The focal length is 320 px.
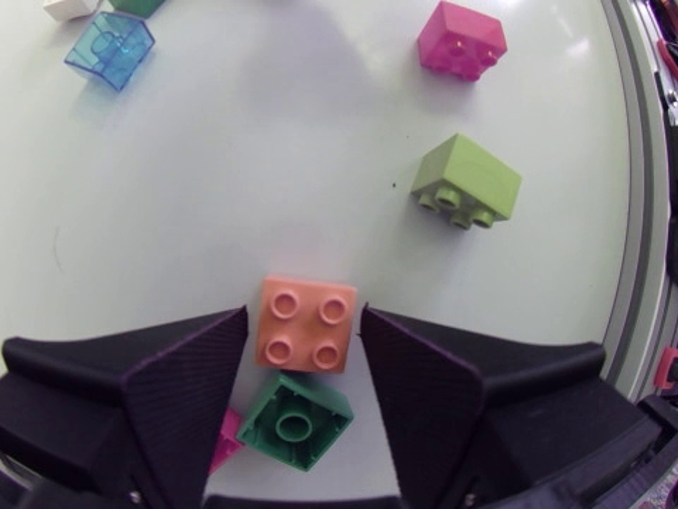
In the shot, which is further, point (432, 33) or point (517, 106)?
point (517, 106)

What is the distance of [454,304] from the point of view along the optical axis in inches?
5.27

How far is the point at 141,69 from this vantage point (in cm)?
11.0

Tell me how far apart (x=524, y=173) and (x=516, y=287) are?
0.056 meters

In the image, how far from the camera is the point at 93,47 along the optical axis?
86 millimetres

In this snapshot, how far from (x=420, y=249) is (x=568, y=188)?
4.06 inches

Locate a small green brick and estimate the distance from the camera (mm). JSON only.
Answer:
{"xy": [294, 422], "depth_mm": 109}

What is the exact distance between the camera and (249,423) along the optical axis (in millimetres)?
100

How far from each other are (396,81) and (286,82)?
4.9cm

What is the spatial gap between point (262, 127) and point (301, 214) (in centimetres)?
3.9

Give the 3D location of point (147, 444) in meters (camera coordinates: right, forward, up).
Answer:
(-0.032, 0.042, -0.035)

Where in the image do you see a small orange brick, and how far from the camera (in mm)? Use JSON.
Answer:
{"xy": [308, 324], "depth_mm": 103}

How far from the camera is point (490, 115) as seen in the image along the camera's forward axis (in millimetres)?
136

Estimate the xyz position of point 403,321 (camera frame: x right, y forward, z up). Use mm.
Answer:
(18, 87, -19)

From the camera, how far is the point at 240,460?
4.80 inches

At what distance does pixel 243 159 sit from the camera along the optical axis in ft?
0.392

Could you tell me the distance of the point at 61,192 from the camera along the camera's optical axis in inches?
4.18

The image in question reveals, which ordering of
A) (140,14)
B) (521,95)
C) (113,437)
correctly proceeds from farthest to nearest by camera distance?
(521,95)
(140,14)
(113,437)

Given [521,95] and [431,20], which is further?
[521,95]
